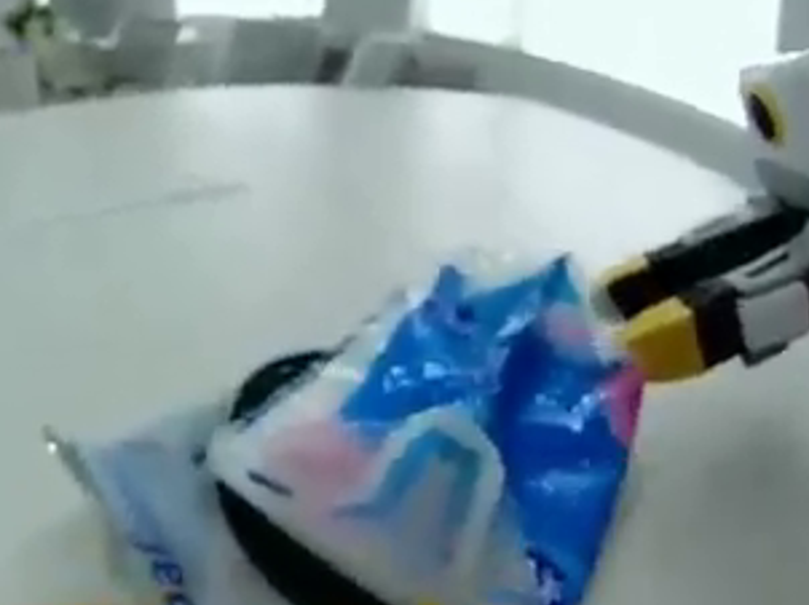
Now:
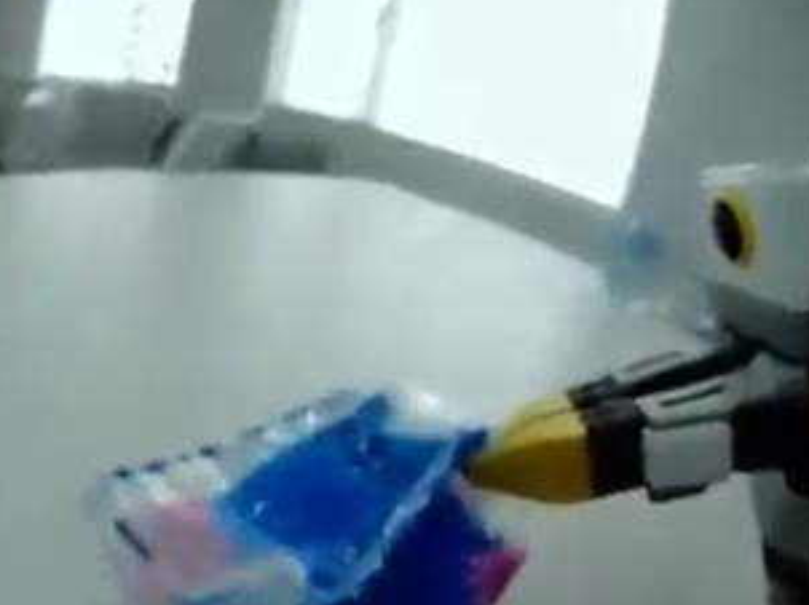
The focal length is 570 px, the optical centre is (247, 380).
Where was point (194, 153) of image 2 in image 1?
[364, 73]
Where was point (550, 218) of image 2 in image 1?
[696, 137]
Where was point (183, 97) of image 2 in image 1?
[334, 26]
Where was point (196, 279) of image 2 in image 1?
[419, 157]
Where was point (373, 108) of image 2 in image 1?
[520, 31]
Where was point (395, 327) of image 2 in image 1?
[587, 199]
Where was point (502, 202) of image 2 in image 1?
[650, 121]
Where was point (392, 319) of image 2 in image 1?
[583, 193]
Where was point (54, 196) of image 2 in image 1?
[259, 103]
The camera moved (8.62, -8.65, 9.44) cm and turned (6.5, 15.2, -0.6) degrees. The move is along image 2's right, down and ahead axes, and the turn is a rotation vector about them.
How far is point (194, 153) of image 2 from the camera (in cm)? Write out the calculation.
Match in image 1: (364, 73)
Lens distortion: too large to triangulate
Depth by eye ≈ 127.6 cm
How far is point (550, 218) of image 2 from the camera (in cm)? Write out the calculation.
Match in image 1: (696, 137)
Lens distortion: too large to triangulate
Depth by eye ≈ 187.3 cm
